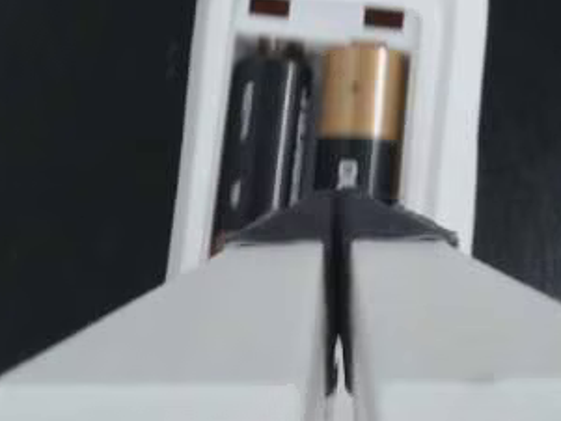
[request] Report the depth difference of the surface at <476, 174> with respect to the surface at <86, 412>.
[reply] From the camera, the surface at <476, 174> is more distant than the surface at <86, 412> by 0.156 metres.
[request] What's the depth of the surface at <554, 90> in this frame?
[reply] The distance from the camera to the surface at <554, 90> is 0.226 metres.
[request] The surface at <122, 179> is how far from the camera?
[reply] In this image, the depth of the surface at <122, 179> is roughly 0.225 metres.
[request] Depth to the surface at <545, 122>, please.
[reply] By my estimate, the surface at <545, 122> is 0.225 metres from the camera.
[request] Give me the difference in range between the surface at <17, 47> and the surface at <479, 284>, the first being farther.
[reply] How much farther the surface at <17, 47> is than the surface at <479, 284> from the camera: 0.141 metres.
